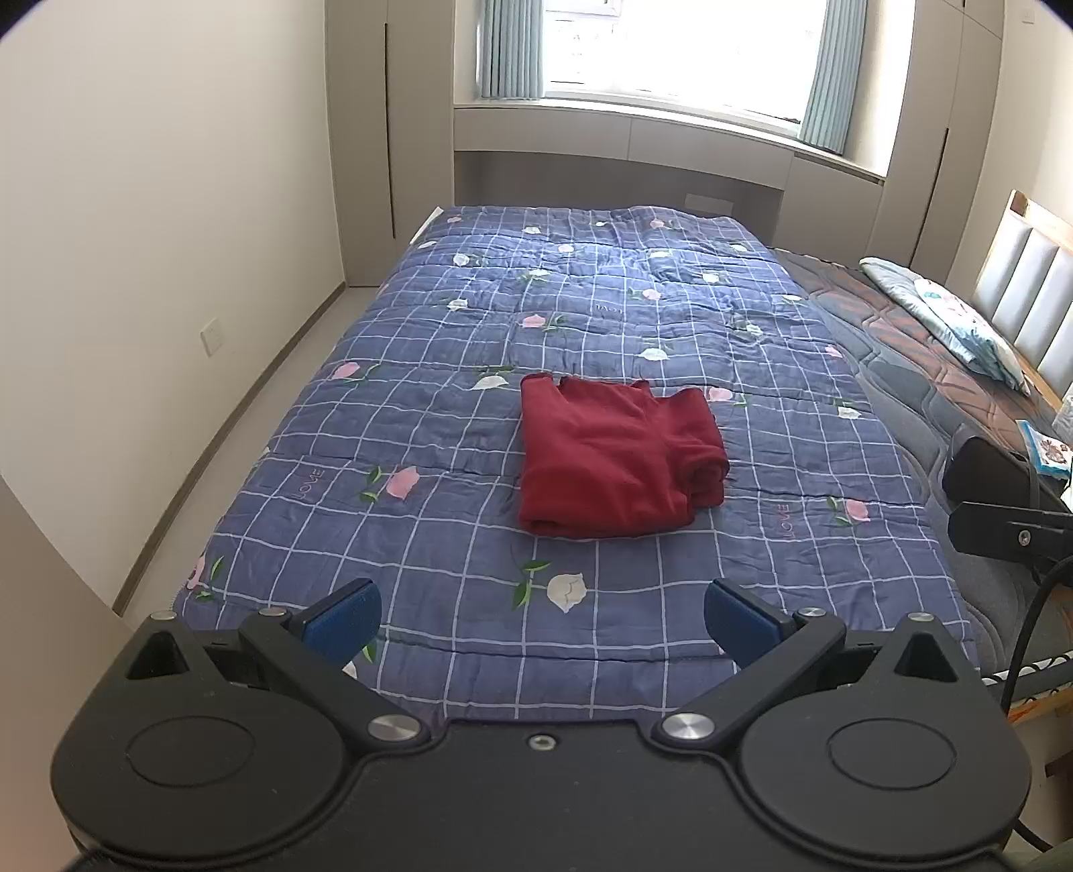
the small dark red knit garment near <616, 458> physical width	23 cm
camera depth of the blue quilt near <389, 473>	61 cm
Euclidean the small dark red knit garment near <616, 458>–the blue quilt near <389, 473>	28 cm
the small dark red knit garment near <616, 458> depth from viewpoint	58 cm
